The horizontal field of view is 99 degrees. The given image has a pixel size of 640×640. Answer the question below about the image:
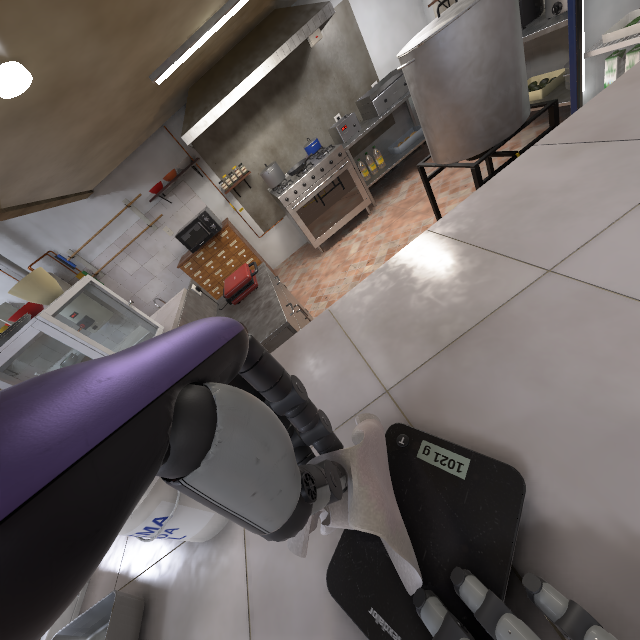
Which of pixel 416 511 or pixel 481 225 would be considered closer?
pixel 416 511

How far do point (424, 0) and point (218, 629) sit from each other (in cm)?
515.3

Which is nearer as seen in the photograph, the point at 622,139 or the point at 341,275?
the point at 622,139

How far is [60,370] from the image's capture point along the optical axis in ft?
0.305

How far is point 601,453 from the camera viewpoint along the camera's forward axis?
0.280 m

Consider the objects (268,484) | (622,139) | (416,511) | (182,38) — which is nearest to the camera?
(268,484)

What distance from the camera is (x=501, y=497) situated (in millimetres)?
288

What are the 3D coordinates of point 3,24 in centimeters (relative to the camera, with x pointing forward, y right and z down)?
(83.5, -97.6, -91.2)

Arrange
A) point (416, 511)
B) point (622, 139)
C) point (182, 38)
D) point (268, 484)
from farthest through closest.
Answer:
point (182, 38)
point (622, 139)
point (416, 511)
point (268, 484)

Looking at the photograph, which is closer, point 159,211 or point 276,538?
point 276,538

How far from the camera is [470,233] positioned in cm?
60.5

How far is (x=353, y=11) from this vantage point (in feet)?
9.970

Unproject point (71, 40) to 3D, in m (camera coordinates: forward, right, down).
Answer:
(1.083, -0.994, -1.118)

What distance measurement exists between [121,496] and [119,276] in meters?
4.457

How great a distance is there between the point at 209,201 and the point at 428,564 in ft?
13.154

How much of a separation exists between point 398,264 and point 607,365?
1.421ft

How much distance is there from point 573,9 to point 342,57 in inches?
94.05

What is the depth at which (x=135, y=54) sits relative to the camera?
1.494 m

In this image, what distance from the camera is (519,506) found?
0.276 metres

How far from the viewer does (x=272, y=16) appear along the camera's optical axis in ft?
8.383

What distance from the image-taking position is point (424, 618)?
0.814 feet

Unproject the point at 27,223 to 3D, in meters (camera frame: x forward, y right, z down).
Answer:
(3.094, -3.344, -1.103)

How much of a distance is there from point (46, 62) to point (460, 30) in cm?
163.6
